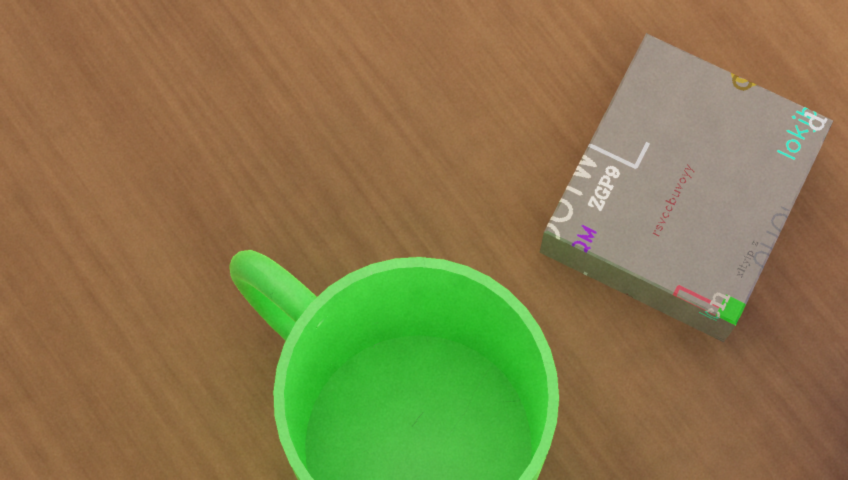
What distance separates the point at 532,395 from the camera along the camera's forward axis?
57.1 cm

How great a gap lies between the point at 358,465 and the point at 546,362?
0.11m

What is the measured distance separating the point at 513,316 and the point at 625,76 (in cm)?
12.3

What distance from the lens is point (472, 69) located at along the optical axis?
2.114 ft

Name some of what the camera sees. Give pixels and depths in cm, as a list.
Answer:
- mug (405, 372): 61.0 cm

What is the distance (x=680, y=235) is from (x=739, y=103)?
0.170ft

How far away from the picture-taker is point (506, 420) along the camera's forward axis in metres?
0.60

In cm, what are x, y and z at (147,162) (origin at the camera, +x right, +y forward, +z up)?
(-9.8, 63.5, 2.8)

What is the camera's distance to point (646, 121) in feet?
2.00

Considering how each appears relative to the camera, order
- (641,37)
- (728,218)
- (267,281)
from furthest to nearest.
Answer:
(641,37) > (728,218) > (267,281)

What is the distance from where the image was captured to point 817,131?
23.97 inches

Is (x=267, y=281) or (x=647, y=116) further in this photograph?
(x=647, y=116)

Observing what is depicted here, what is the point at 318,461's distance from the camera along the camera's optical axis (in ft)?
1.97

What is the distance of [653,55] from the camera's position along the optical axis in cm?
61.7

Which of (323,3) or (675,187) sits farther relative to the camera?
(323,3)

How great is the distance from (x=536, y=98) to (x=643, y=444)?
0.13 meters

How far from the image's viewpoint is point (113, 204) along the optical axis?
631mm

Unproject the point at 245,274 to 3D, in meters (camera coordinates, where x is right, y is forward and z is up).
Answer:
(-0.054, 0.545, -0.011)
